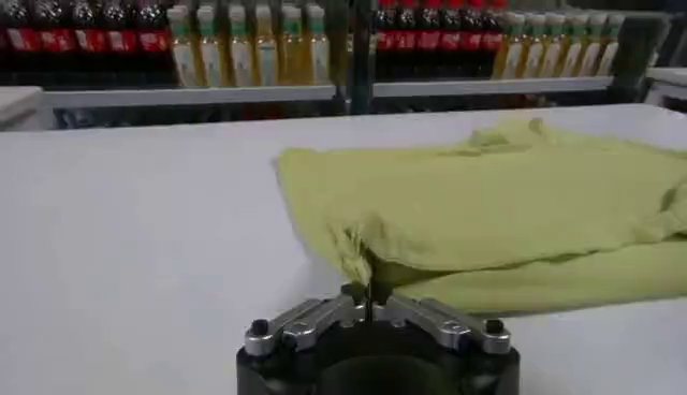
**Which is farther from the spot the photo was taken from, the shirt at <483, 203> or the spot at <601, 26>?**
The spot at <601, 26>

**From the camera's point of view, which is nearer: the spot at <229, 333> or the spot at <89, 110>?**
The spot at <229, 333>

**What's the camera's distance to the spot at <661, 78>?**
107.2 cm

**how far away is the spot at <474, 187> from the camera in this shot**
37.0 cm

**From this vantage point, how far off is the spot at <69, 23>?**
84.4 cm

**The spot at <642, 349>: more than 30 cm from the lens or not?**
Nope

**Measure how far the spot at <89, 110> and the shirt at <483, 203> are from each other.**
124.1 cm

